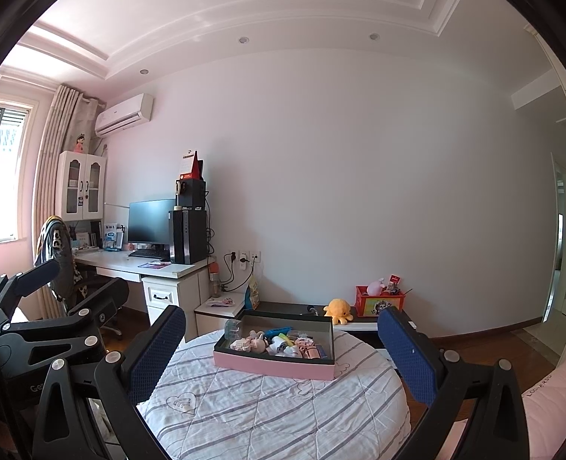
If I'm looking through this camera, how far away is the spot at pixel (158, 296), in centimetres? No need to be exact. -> About 127 centimetres.
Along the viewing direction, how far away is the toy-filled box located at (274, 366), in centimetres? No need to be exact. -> It's about 45 centimetres away.
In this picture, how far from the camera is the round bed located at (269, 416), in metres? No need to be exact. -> Somewhere near 0.32 metres.
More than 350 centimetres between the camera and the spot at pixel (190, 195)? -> No.
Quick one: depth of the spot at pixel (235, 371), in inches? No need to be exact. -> Roughly 18 inches from the viewpoint.
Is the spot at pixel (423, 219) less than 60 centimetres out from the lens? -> No.
